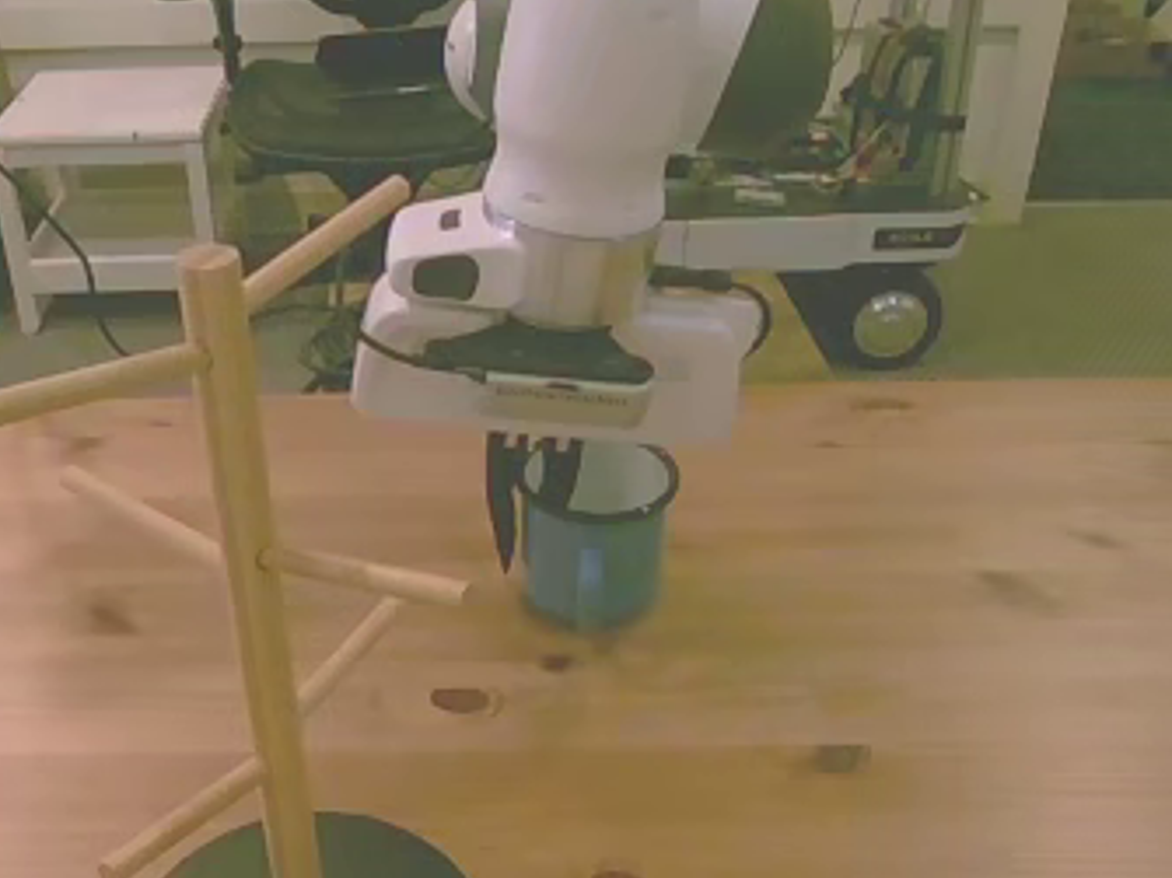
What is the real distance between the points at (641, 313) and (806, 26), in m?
0.155
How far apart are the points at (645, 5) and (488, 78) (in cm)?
10.4
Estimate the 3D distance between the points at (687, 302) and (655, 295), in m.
0.016
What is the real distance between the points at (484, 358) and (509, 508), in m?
0.100
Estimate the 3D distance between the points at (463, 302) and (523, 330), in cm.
3.5
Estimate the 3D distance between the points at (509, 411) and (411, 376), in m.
0.054
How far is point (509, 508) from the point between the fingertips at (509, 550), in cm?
3.9
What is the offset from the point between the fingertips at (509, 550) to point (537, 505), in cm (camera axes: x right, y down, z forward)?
1.3, -2.6, -3.3
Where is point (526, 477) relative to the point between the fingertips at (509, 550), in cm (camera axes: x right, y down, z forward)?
0.6, -4.2, -4.3
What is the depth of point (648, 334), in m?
0.683
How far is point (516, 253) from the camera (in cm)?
63.9
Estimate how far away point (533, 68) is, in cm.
59.6
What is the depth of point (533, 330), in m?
0.671
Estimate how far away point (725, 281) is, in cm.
67.9
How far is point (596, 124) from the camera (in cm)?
59.6
